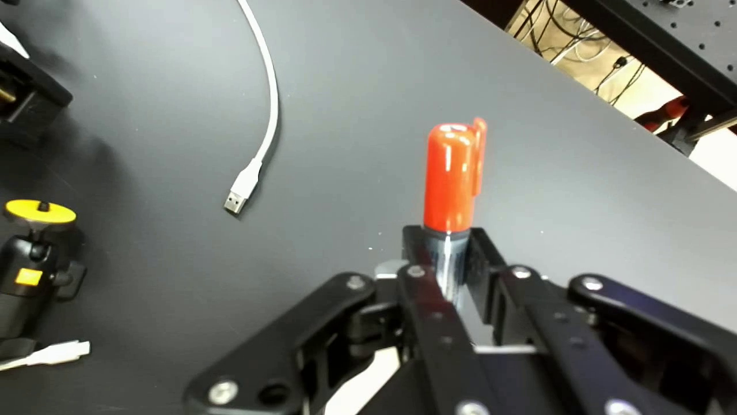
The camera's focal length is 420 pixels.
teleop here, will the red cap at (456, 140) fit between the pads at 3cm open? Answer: Yep.
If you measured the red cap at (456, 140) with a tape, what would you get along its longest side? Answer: 3.8cm.
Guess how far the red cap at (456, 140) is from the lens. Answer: 14.2cm.
